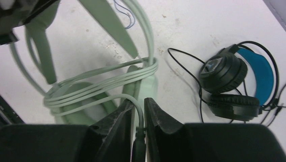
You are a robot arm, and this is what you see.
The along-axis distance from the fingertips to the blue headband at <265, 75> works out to 0.175 m.
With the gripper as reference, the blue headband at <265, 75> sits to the right.
